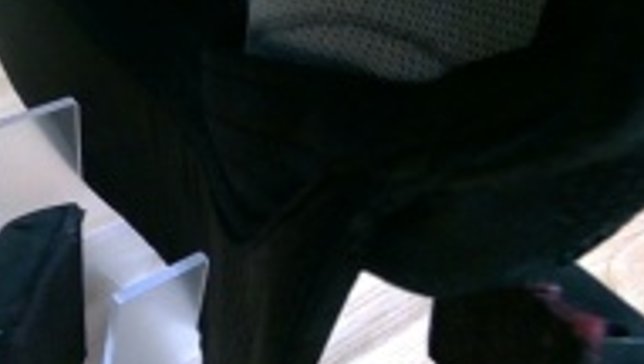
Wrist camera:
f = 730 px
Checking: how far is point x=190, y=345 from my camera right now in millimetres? 214 mm
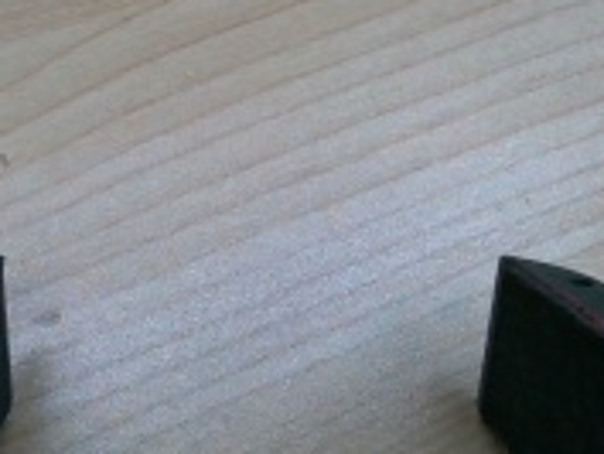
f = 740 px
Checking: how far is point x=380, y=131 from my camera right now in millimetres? 136 mm
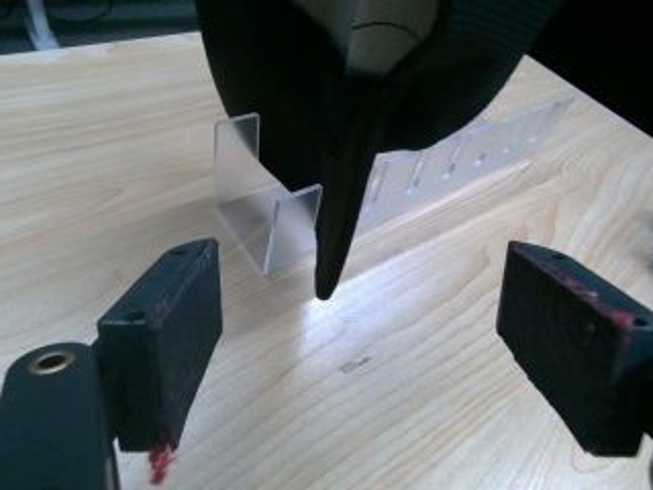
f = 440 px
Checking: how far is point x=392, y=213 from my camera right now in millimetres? 316 mm
